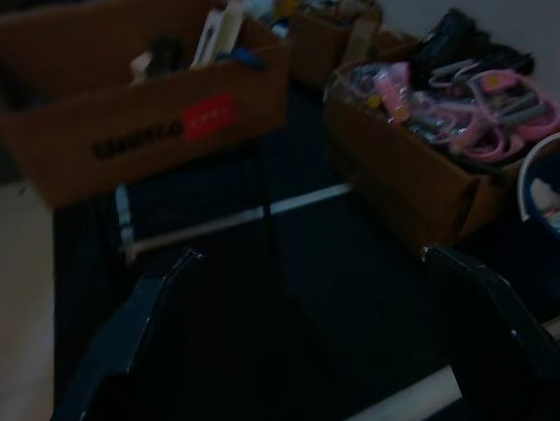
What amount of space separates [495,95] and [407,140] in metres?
0.236

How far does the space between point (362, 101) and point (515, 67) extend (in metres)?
0.420

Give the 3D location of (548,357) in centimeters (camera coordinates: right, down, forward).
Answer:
(4.7, 2.6, 6.6)

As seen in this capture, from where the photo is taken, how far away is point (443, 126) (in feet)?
2.875

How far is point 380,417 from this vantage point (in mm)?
796

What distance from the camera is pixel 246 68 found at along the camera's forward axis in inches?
25.46

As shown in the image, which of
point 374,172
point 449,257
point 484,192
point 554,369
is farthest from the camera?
point 374,172

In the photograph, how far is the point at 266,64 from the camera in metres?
0.664

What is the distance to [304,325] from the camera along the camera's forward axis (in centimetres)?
92.9

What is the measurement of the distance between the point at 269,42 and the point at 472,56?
631mm

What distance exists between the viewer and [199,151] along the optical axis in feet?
2.387

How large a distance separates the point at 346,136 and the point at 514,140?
417mm

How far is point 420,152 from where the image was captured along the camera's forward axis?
2.862 ft

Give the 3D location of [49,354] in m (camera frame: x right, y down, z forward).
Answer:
(-0.543, 0.340, 0.907)

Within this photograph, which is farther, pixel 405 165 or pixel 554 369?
pixel 405 165

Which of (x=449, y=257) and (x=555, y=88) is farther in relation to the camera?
(x=555, y=88)

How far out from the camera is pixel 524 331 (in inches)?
2.78

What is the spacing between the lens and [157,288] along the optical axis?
3.17 inches

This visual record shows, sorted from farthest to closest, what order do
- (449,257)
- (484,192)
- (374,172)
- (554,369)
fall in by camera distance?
(374,172)
(484,192)
(449,257)
(554,369)

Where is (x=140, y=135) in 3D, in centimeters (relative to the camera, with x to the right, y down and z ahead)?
(-22.9, -12.3, 63.1)

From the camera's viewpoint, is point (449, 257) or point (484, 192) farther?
point (484, 192)

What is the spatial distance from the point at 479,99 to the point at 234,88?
0.590 m

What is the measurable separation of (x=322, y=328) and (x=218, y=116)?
21.79 inches
